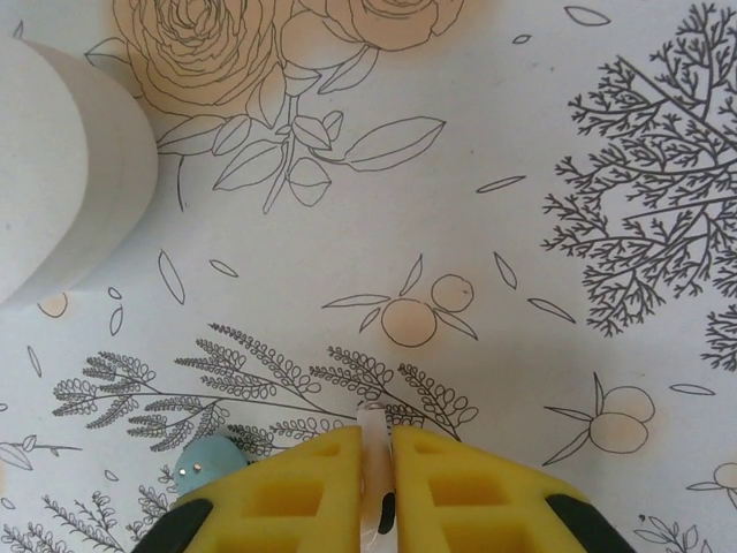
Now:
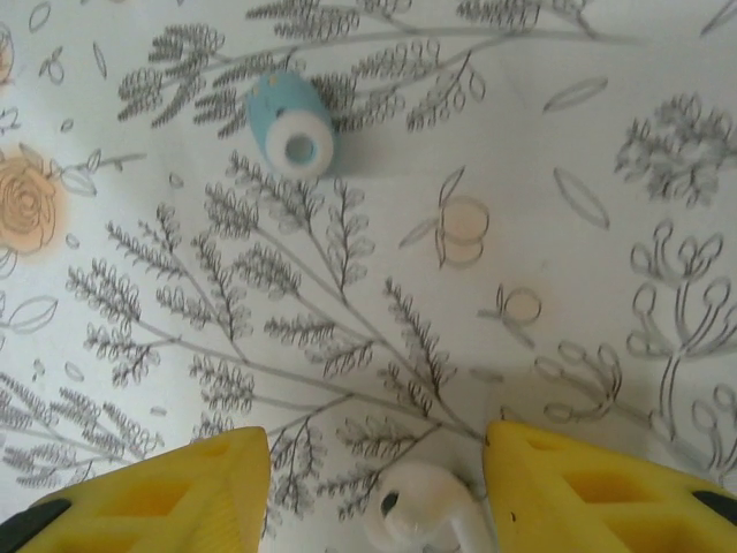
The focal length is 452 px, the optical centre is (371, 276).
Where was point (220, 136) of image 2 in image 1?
[152, 450]
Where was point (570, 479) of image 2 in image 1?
on the gripper
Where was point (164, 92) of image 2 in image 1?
[98, 403]
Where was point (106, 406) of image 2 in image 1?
out of view
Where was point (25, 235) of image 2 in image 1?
out of view
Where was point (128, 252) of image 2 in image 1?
[65, 523]
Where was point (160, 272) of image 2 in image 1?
[97, 544]
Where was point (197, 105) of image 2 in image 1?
[130, 421]
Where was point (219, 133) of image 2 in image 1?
[151, 447]
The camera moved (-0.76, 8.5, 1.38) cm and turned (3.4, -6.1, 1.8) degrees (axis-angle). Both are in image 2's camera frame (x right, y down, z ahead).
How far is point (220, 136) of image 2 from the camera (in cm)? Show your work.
In image 1: (152, 450)
Lens distortion: small
Without the rotation = (152, 450) rotated by (-3.4, 6.1, -1.8) degrees = (210, 479)
Parallax in y = 479 − 136 = 343 px
Pixels from centre = 479 − 276 = 203 px
Depth = (focal length × move down − pixels from centre × move ahead) ÷ parallax = (452 × 8.5 − 203 × 1.38) ÷ 343 = (3842 − 280.14) ÷ 343 = 3561.86 ÷ 343 = 10.4 cm
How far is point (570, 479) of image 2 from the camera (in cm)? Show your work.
In image 1: it moves with the camera, so can't triangulate
Depth ≈ 7.0 cm
